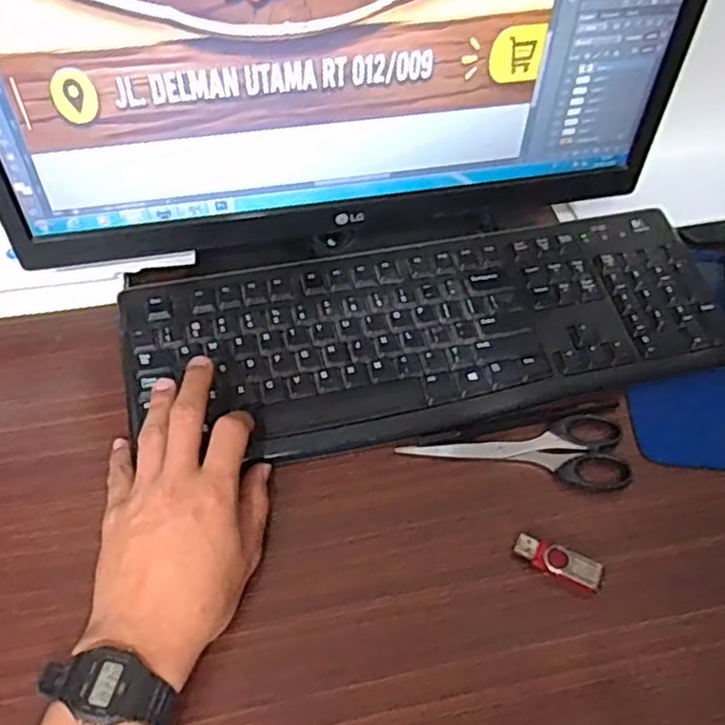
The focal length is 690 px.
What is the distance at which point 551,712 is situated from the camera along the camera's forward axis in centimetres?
37.3

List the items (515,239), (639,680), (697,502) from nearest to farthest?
(639,680) < (697,502) < (515,239)

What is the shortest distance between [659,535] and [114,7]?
436 mm

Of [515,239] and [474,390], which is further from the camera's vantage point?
[515,239]

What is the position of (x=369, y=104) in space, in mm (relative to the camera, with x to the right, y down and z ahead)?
(4, -156, 425)

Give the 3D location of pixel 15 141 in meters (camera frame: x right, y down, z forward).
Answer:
(-0.196, -0.125, 0.393)

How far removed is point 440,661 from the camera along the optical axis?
383mm

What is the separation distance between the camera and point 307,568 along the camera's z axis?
1.363 feet

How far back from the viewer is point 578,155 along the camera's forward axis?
491 millimetres

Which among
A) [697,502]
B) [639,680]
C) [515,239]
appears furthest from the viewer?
[515,239]

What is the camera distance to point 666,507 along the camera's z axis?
0.452m

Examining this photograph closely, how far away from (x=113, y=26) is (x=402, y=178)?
7.73 inches

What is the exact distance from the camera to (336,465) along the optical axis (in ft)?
1.492

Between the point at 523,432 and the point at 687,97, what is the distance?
0.499 m

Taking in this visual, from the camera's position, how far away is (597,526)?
0.438 metres

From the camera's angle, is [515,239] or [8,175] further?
[515,239]

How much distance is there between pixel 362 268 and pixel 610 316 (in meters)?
0.190

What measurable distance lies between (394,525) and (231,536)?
0.109 metres

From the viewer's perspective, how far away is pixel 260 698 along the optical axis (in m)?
0.366

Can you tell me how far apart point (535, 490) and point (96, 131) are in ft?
1.141

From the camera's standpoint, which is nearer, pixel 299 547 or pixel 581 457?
pixel 299 547

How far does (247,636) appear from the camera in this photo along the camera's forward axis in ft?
1.267

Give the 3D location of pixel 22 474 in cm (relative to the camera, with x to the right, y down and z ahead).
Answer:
(-22.3, 7.4, 44.8)
